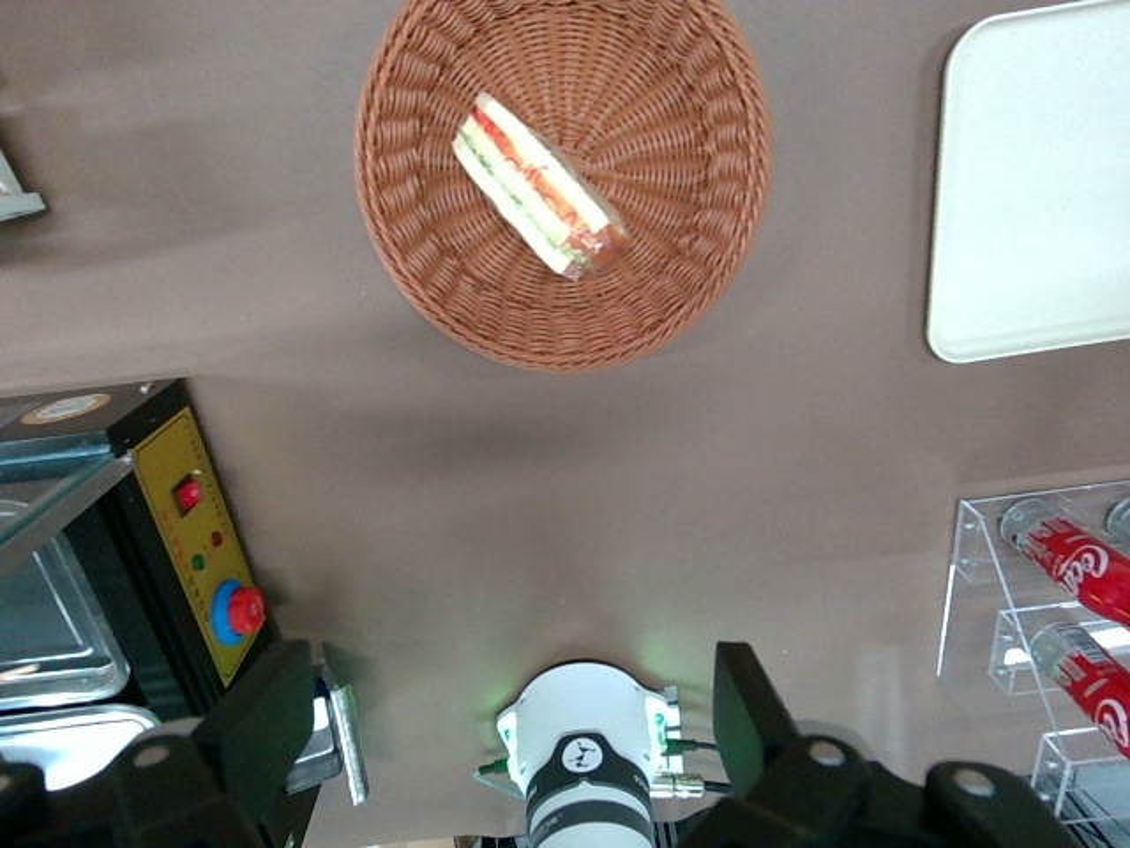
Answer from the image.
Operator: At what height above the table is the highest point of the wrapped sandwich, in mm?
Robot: 129
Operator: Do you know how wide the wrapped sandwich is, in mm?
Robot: 54
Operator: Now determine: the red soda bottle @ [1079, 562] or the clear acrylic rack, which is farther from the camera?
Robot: clear acrylic rack
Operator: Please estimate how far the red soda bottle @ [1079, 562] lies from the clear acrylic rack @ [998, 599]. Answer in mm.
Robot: 155
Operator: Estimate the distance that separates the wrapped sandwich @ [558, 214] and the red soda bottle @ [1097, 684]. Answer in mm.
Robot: 578
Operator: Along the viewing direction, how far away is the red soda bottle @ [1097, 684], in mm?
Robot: 564
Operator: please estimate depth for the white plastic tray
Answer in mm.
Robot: 560
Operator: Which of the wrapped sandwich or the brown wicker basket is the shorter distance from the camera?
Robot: wrapped sandwich
